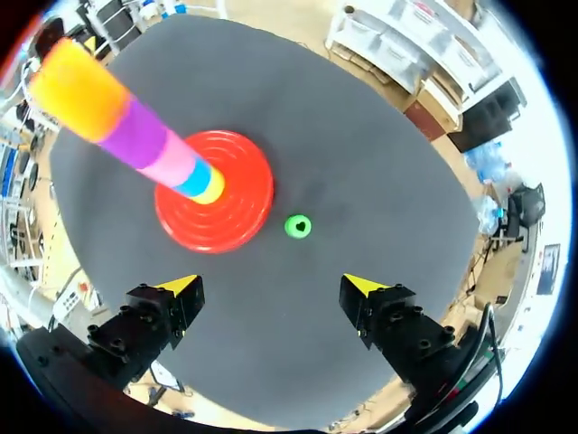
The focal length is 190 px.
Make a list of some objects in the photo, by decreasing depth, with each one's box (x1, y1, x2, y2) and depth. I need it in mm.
- cardboard box: [350, 54, 374, 71], 1056 mm
- cardboard box: [369, 66, 392, 85], 1051 mm
- red plate: [154, 130, 274, 253], 237 mm
- green bead: [284, 214, 312, 239], 233 mm

